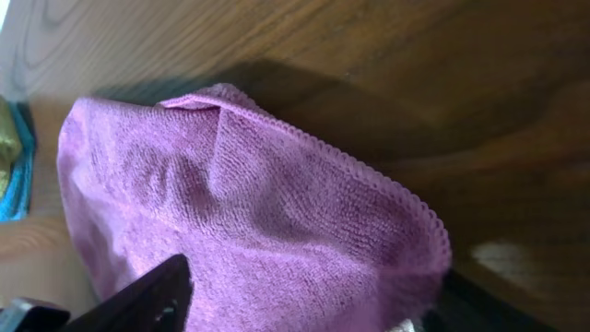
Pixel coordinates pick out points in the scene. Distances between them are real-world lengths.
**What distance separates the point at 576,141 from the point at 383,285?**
2.5 in

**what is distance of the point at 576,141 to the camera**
2.9 in

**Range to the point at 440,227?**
3.6 in

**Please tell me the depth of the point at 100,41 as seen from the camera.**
9.4 in

